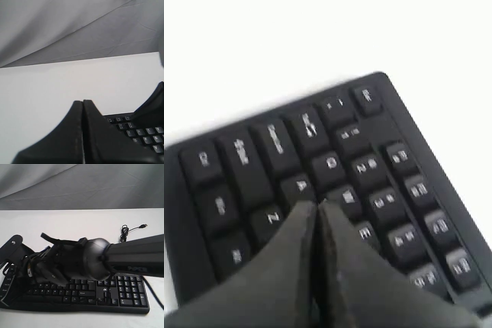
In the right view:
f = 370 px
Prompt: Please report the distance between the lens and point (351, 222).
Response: About 18.5 cm.

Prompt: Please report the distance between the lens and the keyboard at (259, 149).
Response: About 19.3 cm.

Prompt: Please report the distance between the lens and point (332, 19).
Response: About 24.6 cm.

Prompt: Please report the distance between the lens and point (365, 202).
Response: About 18.9 cm.

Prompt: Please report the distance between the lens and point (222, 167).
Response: About 18.8 cm.

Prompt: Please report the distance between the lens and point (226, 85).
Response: About 22.1 cm.

